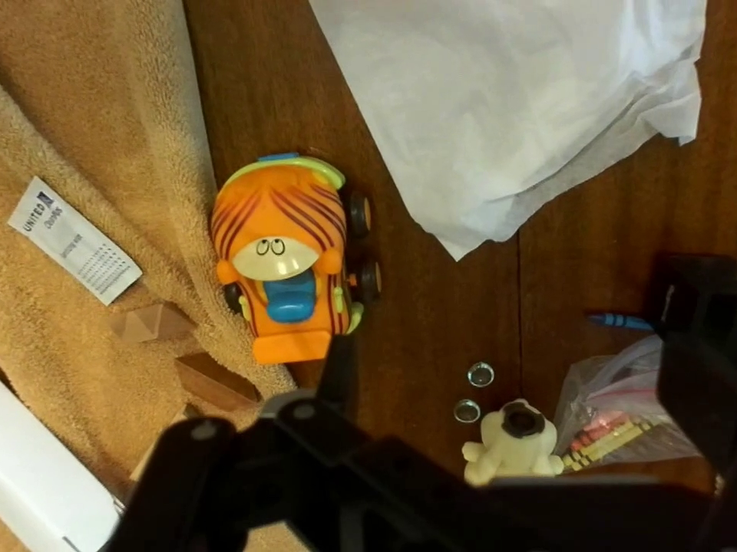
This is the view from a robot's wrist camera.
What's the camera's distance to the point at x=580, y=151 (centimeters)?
33.4 cm
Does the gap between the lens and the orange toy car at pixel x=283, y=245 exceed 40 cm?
no
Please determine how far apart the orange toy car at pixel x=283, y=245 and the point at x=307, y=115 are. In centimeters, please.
8.9 cm
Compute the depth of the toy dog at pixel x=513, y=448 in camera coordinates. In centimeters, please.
36.0 cm
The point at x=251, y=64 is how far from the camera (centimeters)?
33.9 cm
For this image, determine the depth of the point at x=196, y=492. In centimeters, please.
9.3 cm
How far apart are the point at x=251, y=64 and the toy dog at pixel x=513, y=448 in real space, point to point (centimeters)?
29.0 cm
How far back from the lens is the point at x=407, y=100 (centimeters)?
33.5 cm
